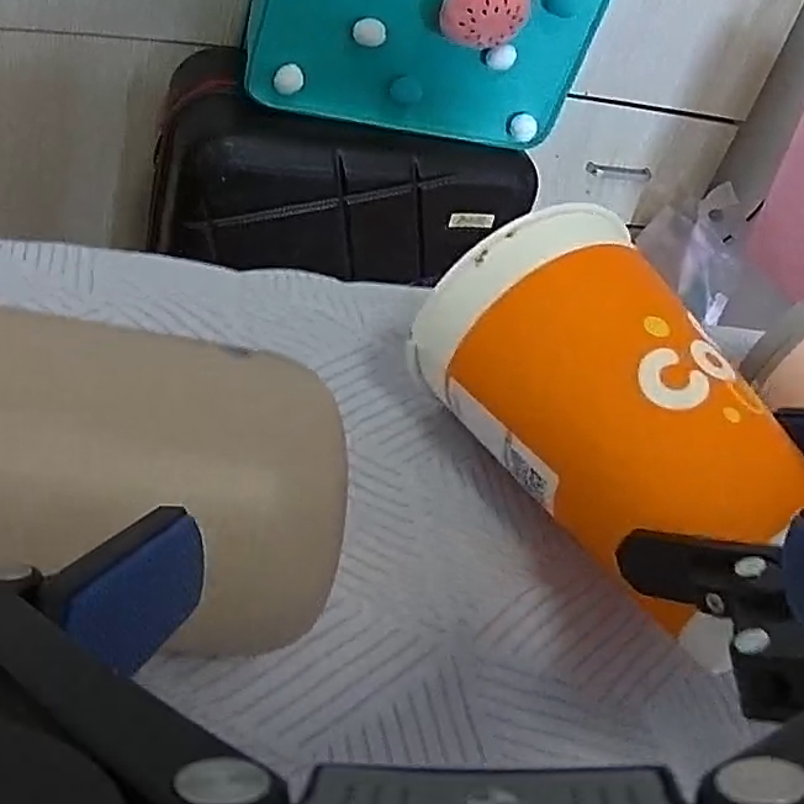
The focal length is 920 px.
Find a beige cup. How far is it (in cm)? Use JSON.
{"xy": [26, 438], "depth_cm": 16.6}
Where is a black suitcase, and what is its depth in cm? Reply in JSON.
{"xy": [252, 188], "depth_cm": 75.8}
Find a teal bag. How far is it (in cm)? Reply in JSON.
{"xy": [423, 4], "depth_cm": 72.0}
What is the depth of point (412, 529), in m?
0.27
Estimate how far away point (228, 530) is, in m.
0.18
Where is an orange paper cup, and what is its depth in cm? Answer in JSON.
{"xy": [553, 338], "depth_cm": 26.2}
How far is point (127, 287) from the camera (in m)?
0.30
